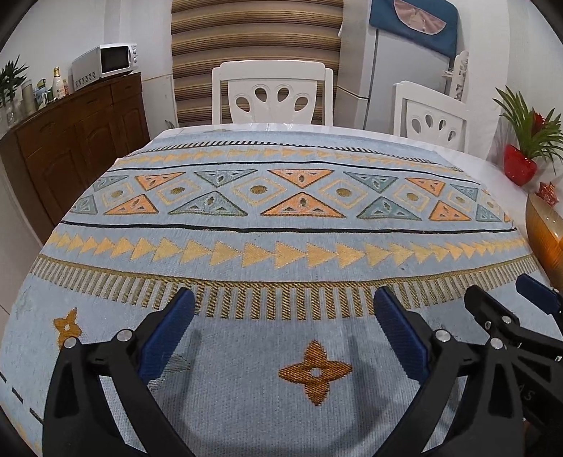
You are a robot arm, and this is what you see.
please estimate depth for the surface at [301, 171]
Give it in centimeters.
28.4 centimeters.

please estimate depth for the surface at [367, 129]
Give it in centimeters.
105.4 centimeters.

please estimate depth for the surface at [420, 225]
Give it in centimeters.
22.1 centimeters.

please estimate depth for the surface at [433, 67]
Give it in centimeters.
74.4 centimeters.

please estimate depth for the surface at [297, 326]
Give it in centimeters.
14.0 centimeters.

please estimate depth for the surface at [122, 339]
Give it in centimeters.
6.1 centimeters.

